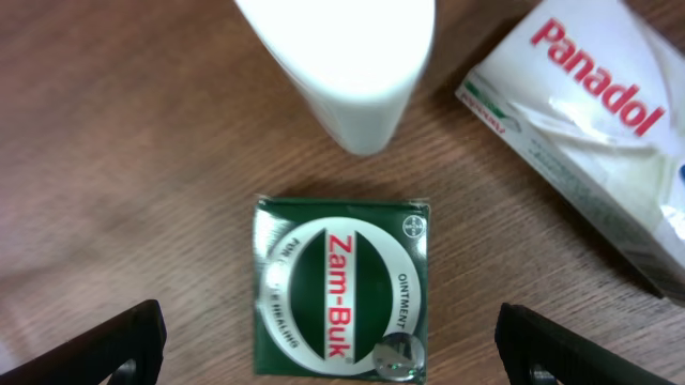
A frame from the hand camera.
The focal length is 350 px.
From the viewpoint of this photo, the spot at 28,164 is 0.16 m away.
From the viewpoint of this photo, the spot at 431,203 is 0.14 m away.
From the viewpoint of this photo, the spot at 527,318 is 0.08 m away.
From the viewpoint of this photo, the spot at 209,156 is 0.15 m away.
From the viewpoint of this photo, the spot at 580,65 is 0.11 m away.
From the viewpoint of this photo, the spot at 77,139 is 0.16 m away.
